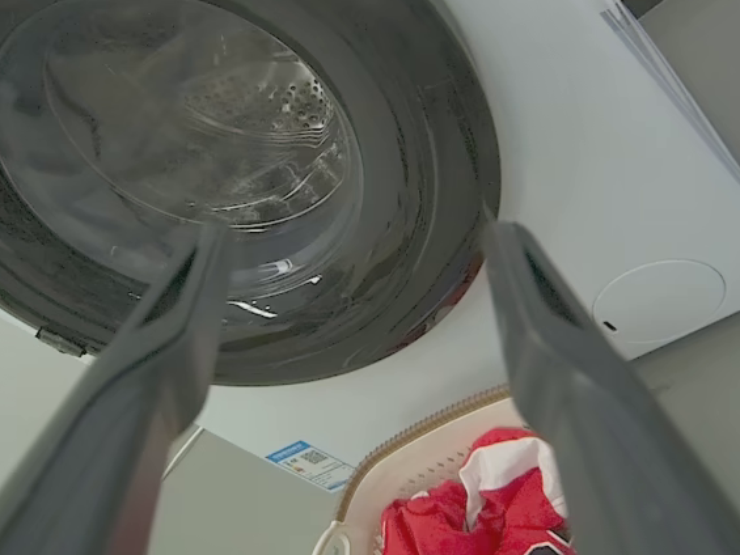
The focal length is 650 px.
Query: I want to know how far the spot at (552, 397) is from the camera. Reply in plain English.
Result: The range from the camera to the spot at (552, 397) is 88 mm.
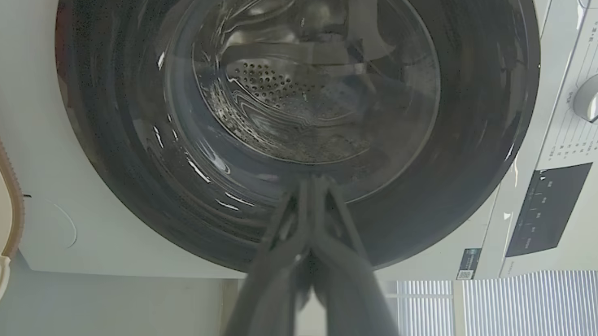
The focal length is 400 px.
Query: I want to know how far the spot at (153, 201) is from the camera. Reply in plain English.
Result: The range from the camera to the spot at (153, 201) is 499 mm.
